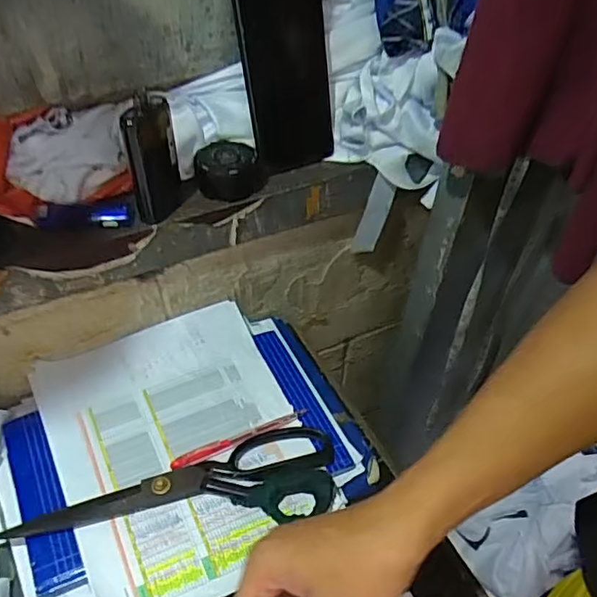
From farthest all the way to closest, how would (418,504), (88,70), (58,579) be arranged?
(88,70) → (58,579) → (418,504)

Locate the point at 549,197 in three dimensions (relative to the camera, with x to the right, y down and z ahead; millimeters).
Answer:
(261, -97, 616)

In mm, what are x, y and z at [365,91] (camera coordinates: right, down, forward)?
(59, -180, 547)

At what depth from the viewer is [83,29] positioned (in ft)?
1.510

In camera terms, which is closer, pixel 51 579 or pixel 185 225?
pixel 51 579

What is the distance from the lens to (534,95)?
1.510ft

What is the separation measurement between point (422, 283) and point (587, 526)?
30.5 centimetres

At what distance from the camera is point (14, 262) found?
455 mm

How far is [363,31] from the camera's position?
0.545 meters

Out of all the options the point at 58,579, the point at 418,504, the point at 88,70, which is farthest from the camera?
the point at 88,70

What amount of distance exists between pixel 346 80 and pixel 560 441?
0.389m

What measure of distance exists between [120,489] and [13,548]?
0.338 feet

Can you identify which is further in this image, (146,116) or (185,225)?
(185,225)

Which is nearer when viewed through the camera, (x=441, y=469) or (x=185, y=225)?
(x=441, y=469)

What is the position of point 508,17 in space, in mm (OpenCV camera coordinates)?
(139, -180, 412)

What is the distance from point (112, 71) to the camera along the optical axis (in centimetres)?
48.8

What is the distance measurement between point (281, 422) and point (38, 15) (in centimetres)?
36.9

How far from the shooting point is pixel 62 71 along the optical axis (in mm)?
468

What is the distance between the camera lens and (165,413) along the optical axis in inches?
20.38

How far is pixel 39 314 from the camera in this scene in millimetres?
496

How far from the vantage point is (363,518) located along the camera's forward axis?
301mm

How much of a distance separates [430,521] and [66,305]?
0.372 meters

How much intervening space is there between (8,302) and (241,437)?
0.231 metres
